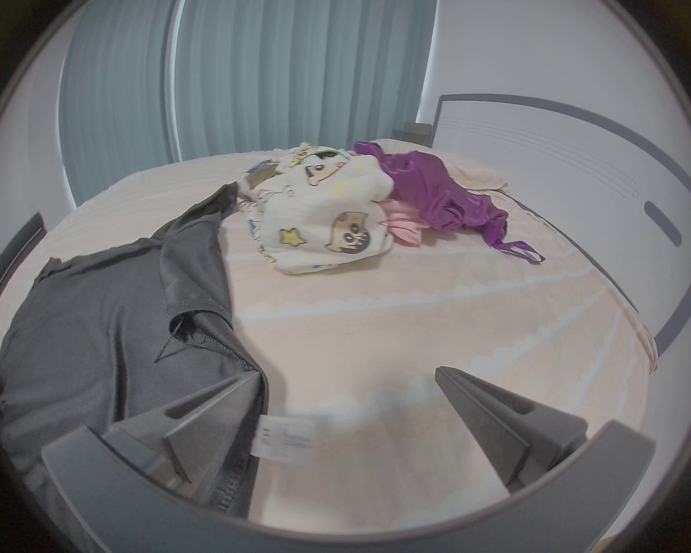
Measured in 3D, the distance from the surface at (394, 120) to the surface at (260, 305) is one hundred sixty-eight centimetres.
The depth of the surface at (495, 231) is twenty-seven centimetres.
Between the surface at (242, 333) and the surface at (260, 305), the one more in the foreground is the surface at (242, 333).
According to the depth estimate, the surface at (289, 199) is fourteen centimetres from the camera.
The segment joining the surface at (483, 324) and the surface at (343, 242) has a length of fifteen centimetres.
